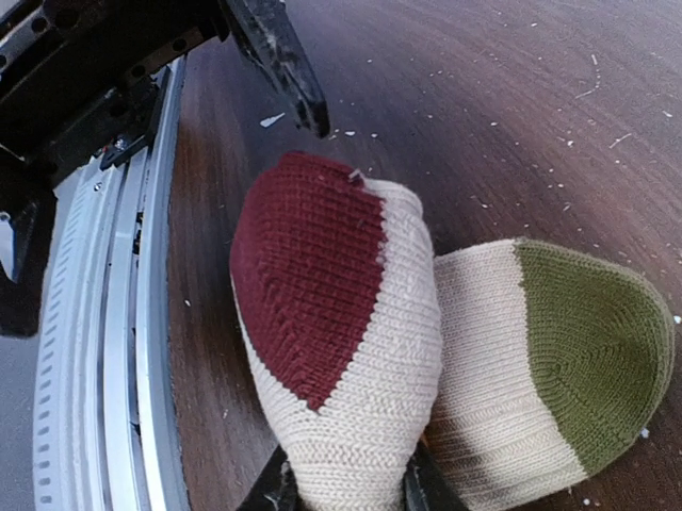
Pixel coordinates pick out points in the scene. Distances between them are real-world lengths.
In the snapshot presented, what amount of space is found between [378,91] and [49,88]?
177mm

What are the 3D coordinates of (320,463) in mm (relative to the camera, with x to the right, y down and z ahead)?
(-5, 42, 63)

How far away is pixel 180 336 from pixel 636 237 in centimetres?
20.5

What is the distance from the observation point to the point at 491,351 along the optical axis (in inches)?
3.81

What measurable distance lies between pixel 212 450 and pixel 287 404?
0.272 ft

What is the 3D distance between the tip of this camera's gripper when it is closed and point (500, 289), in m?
0.06

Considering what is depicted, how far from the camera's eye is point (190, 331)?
160 millimetres

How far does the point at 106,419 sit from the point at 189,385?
0.06m

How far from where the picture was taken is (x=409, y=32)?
0.778 ft

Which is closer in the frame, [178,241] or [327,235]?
[327,235]

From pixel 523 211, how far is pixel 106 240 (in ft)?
0.89

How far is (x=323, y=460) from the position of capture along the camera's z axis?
63mm

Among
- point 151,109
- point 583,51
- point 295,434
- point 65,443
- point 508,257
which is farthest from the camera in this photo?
point 151,109

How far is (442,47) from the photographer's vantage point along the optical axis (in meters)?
0.21

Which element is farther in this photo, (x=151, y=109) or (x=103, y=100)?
(x=151, y=109)

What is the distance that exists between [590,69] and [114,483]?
341mm

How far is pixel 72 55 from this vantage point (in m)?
0.09

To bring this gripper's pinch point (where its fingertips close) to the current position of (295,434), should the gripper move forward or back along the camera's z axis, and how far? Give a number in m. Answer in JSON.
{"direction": "back", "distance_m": 0.024}

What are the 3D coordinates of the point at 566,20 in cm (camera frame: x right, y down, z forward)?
(16.1, -17.0, 19.2)

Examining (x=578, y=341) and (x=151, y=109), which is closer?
(x=578, y=341)

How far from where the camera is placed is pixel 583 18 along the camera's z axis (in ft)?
0.62

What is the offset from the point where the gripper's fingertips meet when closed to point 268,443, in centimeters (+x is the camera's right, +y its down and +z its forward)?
(-3.0, 1.6, 2.7)

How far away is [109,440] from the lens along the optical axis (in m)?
0.14

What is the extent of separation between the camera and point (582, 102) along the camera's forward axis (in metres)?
0.15

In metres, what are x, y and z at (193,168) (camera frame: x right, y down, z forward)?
(-0.107, -0.059, 0.234)

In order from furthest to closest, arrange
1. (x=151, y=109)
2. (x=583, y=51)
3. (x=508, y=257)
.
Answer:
1. (x=151, y=109)
2. (x=583, y=51)
3. (x=508, y=257)

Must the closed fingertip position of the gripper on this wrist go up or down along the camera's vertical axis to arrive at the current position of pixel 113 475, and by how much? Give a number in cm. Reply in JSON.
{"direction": "down", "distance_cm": 5.5}
